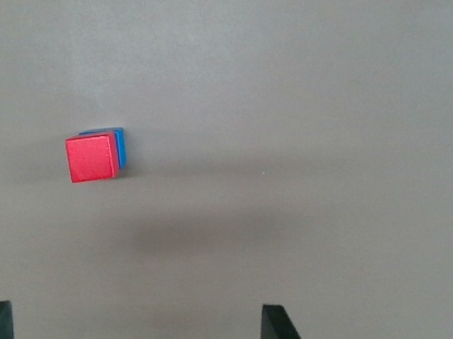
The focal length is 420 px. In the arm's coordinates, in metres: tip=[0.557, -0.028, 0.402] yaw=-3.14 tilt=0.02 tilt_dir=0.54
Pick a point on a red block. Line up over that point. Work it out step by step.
Red block: at (92, 153)
Spot straight below the gripper: (163, 165)
Offset right in the image ≈ -0.076 m
Offset up in the image ≈ 0.029 m
Image right, in the arm's axes = (cos(yaw), sin(yaw)) = (cos(-3.14), sin(-3.14)) = (-1.000, -0.002)
Image up, in the arm's axes = (-sin(yaw), cos(yaw)) = (0.002, -1.000)
Move = offset right × image right + offset up × image up = -0.076 × (-1.000, -0.002) + 0.029 × (0.002, -1.000) = (0.076, -0.029) m
Goal = tip + move = (0.557, -0.028) + (0.076, -0.029) = (0.633, -0.057) m
Length of the move = √(0.076² + (-0.029)²) = 0.081 m
Lined up to begin with (within 0.02 m)? 0.081 ≥ 0.02, so no
